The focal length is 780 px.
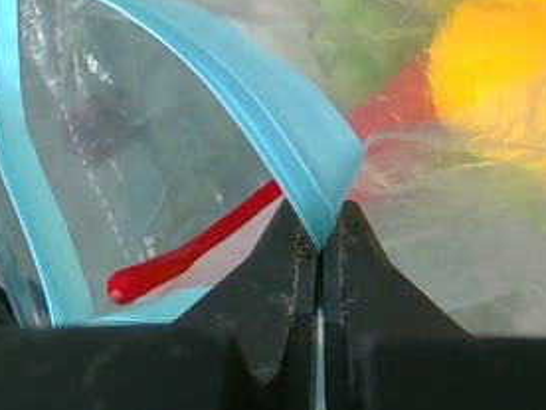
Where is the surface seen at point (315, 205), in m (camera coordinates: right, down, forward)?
(0.007, 0.000, 0.124)

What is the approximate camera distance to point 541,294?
38.1 cm

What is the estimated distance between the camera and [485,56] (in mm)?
240

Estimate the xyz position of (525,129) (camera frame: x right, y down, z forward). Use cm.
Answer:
(8.2, -2.4, 24.5)

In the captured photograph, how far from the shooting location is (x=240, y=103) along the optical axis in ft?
0.426

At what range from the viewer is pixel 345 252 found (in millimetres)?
112

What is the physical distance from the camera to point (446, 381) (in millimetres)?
34

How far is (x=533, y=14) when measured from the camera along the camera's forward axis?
243 mm

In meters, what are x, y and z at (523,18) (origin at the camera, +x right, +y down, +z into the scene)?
(0.082, -0.061, 0.243)

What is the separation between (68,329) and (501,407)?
0.020 m

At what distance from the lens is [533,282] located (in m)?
0.380

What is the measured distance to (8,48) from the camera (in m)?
0.235

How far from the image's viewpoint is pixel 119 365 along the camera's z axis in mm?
36
